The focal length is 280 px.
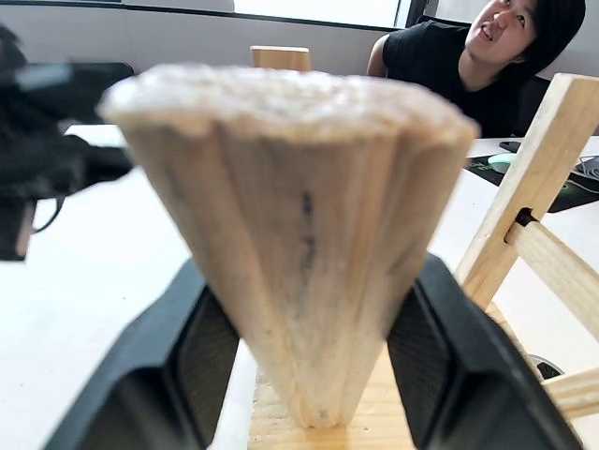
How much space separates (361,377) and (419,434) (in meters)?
0.04

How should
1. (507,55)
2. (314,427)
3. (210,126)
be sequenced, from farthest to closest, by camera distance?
(507,55) → (314,427) → (210,126)

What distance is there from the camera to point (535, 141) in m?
0.15

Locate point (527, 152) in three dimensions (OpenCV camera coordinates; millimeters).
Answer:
(124, -48, 158)

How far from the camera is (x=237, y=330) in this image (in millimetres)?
74

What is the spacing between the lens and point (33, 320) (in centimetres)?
25.1

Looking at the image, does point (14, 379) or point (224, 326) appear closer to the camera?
point (224, 326)

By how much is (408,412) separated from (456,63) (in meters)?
1.04

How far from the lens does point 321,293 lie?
61mm

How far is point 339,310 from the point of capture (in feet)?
0.21

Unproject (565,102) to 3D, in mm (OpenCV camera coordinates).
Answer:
(128, -67, 138)

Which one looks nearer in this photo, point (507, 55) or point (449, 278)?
point (449, 278)

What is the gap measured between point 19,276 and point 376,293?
0.38 meters

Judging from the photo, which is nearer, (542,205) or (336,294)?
(336,294)

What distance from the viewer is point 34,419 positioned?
0.633ft

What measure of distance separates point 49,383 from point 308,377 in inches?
9.29

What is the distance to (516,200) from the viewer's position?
16.9cm

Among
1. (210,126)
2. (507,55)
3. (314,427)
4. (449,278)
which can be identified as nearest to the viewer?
(210,126)

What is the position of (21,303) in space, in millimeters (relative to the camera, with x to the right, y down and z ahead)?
(-264, 61, 263)

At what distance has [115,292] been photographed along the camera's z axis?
0.28m

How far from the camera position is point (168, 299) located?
0.06 m
